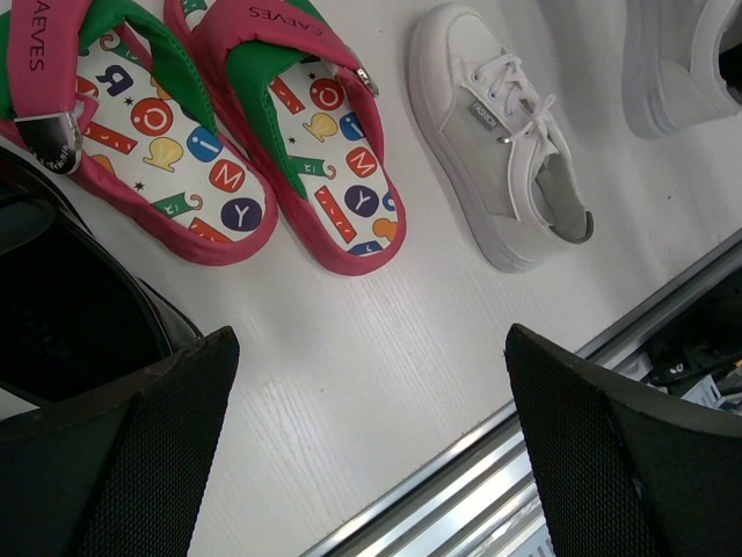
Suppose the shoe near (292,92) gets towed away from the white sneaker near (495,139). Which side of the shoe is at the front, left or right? left
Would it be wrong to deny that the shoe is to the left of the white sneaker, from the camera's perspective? yes
